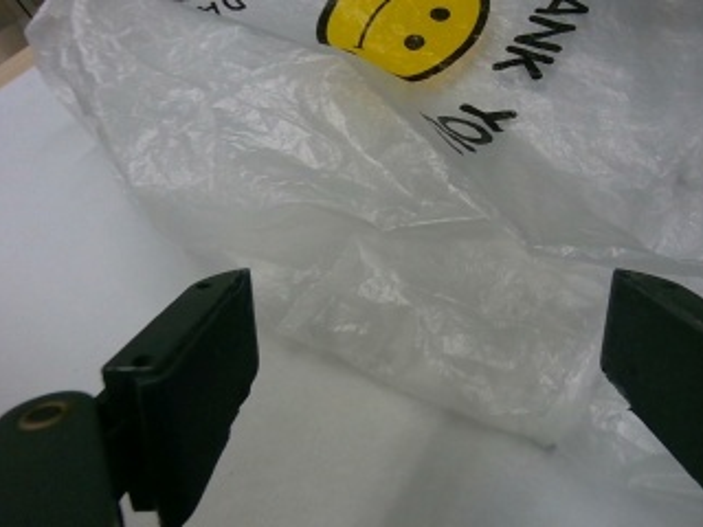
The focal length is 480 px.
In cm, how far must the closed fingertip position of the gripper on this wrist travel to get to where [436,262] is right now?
8.0

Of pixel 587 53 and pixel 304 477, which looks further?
pixel 587 53

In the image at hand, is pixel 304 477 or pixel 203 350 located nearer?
pixel 203 350

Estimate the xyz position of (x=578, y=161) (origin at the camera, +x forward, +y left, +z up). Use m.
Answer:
(0.218, -0.109, 0.049)

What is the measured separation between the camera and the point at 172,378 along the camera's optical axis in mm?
69

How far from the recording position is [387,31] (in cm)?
28.5

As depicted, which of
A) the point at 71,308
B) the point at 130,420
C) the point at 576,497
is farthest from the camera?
the point at 71,308

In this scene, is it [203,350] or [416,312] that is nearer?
[203,350]

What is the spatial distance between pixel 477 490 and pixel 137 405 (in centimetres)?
12.5

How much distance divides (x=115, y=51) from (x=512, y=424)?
8.84 inches

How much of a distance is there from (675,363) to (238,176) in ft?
0.526

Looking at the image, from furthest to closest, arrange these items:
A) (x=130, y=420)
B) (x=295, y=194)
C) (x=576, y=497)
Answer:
(x=295, y=194), (x=576, y=497), (x=130, y=420)

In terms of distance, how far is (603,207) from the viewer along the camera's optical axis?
0.201 meters

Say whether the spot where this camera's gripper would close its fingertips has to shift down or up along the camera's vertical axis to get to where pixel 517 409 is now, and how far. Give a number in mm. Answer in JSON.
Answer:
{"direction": "down", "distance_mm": 44}

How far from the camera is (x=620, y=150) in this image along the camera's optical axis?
0.217 m

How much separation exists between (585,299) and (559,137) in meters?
0.092

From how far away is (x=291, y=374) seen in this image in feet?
0.633

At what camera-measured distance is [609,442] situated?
15.2cm

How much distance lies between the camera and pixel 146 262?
24.4 centimetres

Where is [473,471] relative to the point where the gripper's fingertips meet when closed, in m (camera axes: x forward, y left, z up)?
(0.045, -0.022, -0.062)

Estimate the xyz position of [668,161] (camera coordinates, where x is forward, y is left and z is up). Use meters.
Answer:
(0.207, -0.147, 0.047)

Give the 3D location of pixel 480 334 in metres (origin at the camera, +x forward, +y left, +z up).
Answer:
(0.184, -0.051, -0.028)

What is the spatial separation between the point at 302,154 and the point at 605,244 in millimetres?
129

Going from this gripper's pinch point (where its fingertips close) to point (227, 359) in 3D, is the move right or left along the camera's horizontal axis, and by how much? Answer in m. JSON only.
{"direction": "left", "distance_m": 0.041}

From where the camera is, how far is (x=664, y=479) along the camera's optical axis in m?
0.142

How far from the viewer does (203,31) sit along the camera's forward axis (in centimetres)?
20.5

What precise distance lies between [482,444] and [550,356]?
0.137ft
